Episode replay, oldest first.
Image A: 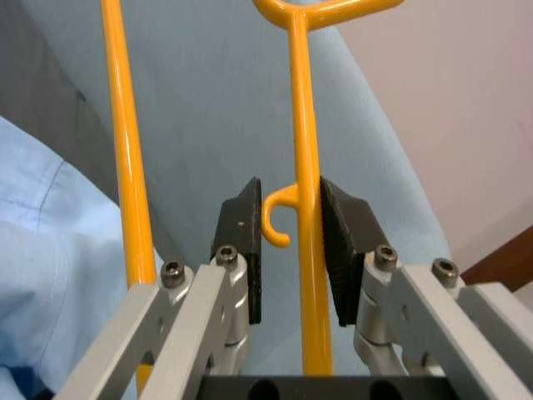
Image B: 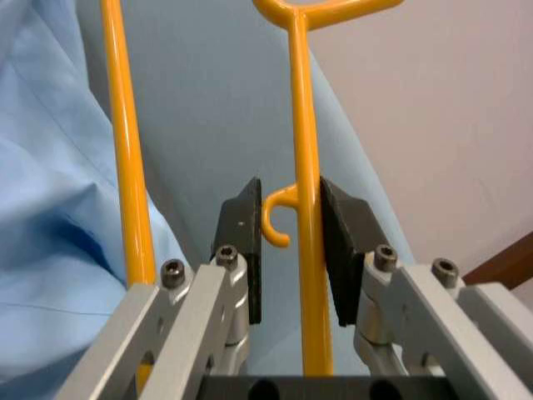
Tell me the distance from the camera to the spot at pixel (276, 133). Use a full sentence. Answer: The camera is separated from the spot at pixel (276, 133) by 54.5 cm.
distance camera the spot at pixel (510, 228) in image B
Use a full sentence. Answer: Looking through the camera, the spot at pixel (510, 228) in image B is about 57.1 cm away.
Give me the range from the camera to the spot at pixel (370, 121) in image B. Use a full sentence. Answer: Relative to the camera, the spot at pixel (370, 121) in image B sits at a depth of 62.5 cm.
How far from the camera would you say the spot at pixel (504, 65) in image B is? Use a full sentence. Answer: From the lens, the spot at pixel (504, 65) in image B is about 54.7 cm away.
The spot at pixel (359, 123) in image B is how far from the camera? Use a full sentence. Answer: The range from the camera to the spot at pixel (359, 123) in image B is 63.2 cm.
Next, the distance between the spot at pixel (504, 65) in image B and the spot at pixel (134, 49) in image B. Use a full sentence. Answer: A string stretched from the spot at pixel (504, 65) in image B to the spot at pixel (134, 49) in image B would measure 78.4 cm.
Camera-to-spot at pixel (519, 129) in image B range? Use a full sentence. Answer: Measured from the camera, the spot at pixel (519, 129) in image B is 55.1 cm away.
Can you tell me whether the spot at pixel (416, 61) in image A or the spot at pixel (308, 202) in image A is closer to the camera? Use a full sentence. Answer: Weighing the spot at pixel (416, 61) in image A against the spot at pixel (308, 202) in image A for camera distance, the nearer is the spot at pixel (308, 202) in image A.
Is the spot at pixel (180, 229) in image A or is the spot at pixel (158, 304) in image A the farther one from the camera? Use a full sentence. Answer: Seen from the camera, of the spot at pixel (180, 229) in image A and the spot at pixel (158, 304) in image A the further one is the spot at pixel (180, 229) in image A.
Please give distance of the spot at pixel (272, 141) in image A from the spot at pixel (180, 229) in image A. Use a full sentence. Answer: The 3D distance between the spot at pixel (272, 141) in image A and the spot at pixel (180, 229) in image A comes to 19.7 cm.
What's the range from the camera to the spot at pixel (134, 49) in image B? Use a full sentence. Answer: In camera coordinates, the spot at pixel (134, 49) in image B has a depth of 60.0 cm.
